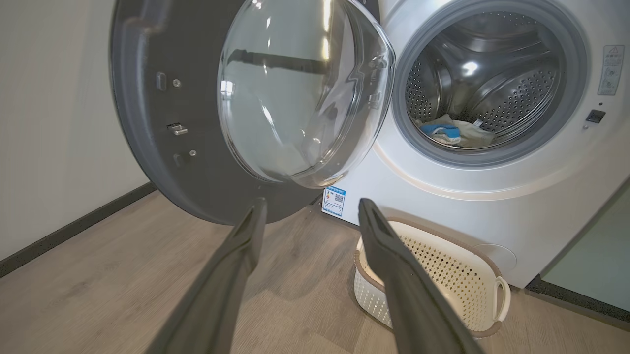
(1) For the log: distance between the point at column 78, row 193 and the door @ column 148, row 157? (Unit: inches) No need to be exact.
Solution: It's about 30 in.
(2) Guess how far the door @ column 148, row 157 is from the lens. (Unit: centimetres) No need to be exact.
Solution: Approximately 24 cm.
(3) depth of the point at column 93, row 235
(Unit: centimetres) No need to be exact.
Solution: Its depth is about 74 cm.
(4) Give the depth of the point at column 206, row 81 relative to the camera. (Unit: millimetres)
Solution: Close to 243 mm.
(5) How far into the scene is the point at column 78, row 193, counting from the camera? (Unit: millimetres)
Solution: I'd say 728 mm.
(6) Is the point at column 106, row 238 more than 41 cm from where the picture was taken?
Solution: yes
